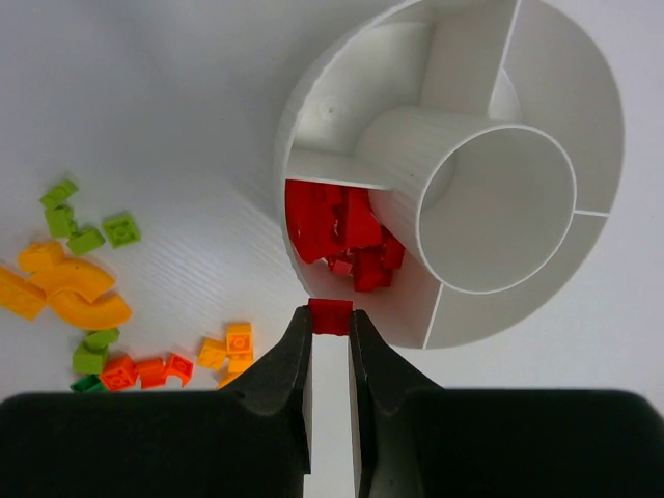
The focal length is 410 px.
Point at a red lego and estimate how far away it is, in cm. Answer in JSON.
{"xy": [330, 313], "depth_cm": 13.9}
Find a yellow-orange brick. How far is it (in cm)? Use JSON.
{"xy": [22, 298], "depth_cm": 22.6}
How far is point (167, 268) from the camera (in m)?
0.246
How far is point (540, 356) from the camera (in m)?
0.342
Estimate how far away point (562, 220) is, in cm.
15.1
